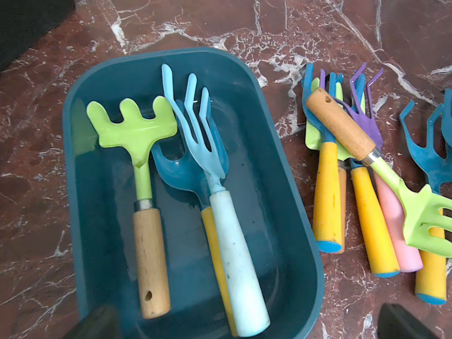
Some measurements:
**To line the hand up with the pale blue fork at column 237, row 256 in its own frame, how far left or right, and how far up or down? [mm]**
Left: 8 mm and down: 68 mm.

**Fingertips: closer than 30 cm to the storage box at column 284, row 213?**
Yes.

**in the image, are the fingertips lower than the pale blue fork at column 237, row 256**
Yes.

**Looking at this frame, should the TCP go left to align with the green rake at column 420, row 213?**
No.

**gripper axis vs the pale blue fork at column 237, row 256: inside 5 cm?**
No.

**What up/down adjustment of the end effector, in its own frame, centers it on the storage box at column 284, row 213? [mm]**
Down: 61 mm.

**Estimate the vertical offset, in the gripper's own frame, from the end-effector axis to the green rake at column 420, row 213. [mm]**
Down: 80 mm.

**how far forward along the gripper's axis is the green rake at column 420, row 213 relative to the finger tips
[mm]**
160 mm.

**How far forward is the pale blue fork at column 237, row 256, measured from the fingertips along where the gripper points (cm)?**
9.4 cm.

